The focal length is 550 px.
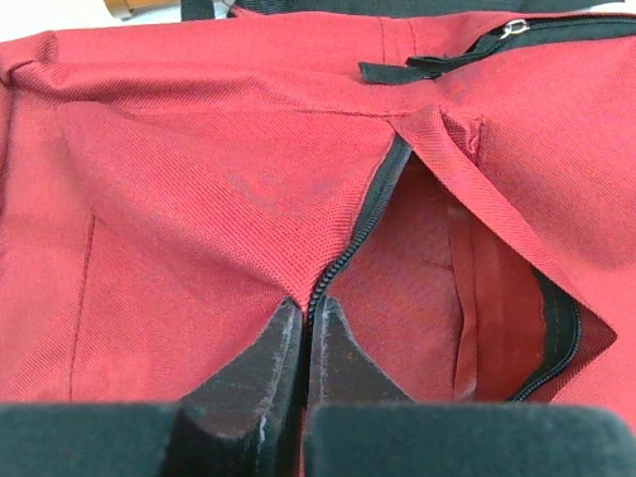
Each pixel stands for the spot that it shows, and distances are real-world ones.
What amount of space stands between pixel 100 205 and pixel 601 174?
22.6 centimetres

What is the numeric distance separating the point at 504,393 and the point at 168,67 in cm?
21.1

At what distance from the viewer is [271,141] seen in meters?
0.235

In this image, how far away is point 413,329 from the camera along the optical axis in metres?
0.255

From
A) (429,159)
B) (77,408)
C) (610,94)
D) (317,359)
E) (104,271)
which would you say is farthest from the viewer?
(104,271)

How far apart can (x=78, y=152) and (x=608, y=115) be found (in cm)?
23.5

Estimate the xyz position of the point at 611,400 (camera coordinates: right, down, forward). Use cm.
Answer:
(13.0, 7.2, 23.4)

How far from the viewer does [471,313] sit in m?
0.253

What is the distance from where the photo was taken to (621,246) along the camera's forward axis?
245 mm

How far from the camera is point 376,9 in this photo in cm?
33.7

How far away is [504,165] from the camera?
0.229 meters

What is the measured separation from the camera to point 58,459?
0.032m

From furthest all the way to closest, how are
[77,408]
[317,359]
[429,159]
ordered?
[429,159] → [317,359] → [77,408]

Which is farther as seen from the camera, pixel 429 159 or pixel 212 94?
pixel 212 94

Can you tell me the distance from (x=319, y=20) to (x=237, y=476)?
0.899 ft

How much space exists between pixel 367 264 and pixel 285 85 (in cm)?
9.1

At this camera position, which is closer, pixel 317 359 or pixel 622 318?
pixel 317 359

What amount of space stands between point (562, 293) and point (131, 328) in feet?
0.615

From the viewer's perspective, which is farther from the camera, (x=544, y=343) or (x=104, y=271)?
(x=104, y=271)

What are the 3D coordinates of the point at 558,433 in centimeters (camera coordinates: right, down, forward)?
(1.4, 1.2, 3.2)

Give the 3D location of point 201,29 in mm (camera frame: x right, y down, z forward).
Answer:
(-60, -108, 284)

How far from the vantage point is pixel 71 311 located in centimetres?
25.7

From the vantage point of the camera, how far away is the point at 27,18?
0.341 m
